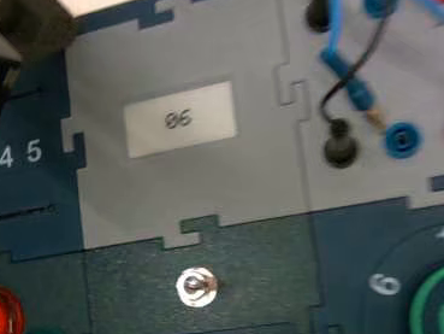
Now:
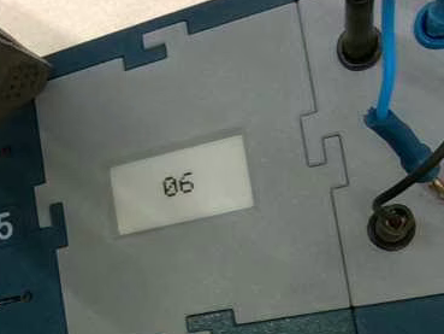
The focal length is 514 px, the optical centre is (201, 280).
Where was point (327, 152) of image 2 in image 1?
[295, 94]
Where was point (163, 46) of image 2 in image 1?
[170, 11]
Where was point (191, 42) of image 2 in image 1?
[193, 9]
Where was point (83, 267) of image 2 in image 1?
[98, 183]
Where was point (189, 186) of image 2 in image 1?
[187, 120]
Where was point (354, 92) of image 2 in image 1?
[316, 49]
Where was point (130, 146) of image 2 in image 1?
[141, 88]
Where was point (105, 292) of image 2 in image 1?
[115, 203]
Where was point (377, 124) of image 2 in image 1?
[326, 59]
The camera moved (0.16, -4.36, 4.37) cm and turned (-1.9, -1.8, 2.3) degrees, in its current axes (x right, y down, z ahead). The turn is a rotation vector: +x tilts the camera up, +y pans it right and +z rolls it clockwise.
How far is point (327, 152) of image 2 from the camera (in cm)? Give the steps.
Match in image 1: (295, 94)
Lens distortion: small
With the camera's turn undone = (295, 94) rotated by (1.9, 1.8, -2.3) degrees = (305, 69)
Shift in y = 69 - 152 = -83 px
Pixels from centre = 69 - 280 = -211 px
Depth = (focal length × move down - pixels from centre × move ahead) / shift = (514 × (-4.36) - (-211) × 4.37) / (-83) = (-2241.04 - (-922.07)) / (-83) = -1318.97 / (-83) = 15.9 cm
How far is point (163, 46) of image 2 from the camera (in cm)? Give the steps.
Match in image 1: (170, 11)
Lens distortion: small
With the camera's turn undone = (170, 11) rotated by (1.9, 1.8, -2.3) degrees = (174, -9)
Shift in y = -9 - 46 = -55 px
Pixels from centre = -9 - 280 = -289 px
Depth = (focal length × move down - pixels from centre × move ahead) / shift = (514 × (-4.36) - (-289) × 4.37) / (-55) = (-2241.04 - (-1262.93)) / (-55) = -978.11 / (-55) = 17.8 cm
